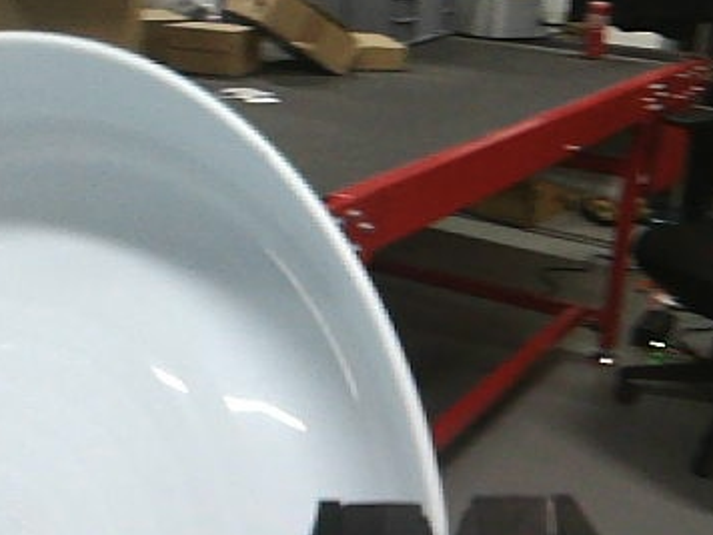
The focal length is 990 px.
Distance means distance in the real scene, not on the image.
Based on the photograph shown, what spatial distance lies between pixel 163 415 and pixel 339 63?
2.016 m

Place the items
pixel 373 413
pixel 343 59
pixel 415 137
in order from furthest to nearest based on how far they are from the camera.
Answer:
pixel 343 59
pixel 415 137
pixel 373 413

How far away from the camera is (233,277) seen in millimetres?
175

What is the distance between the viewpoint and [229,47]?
205.5 centimetres

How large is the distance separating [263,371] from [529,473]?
1.941 m

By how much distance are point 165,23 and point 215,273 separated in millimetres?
1990

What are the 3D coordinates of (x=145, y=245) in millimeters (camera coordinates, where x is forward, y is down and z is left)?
(184, -4, 38)

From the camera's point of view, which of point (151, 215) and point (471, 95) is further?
point (471, 95)

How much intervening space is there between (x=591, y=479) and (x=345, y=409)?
6.425 feet

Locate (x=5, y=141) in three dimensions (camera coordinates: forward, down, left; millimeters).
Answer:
(190, -23, 64)

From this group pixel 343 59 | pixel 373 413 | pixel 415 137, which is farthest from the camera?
pixel 343 59

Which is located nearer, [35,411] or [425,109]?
[35,411]

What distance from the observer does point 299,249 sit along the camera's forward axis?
0.534 feet

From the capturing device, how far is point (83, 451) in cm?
17.9

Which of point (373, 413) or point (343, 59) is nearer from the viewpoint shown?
point (373, 413)

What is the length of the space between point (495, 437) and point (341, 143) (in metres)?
0.891

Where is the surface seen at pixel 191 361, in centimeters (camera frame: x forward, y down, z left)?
(17.8, 1.7, 2.9)

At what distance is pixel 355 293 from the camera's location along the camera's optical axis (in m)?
0.150

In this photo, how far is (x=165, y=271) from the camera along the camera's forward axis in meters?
0.182

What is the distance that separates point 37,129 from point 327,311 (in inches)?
2.63

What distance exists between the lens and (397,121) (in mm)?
1729

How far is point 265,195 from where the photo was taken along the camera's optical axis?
0.535 feet

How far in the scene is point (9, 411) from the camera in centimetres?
18.6
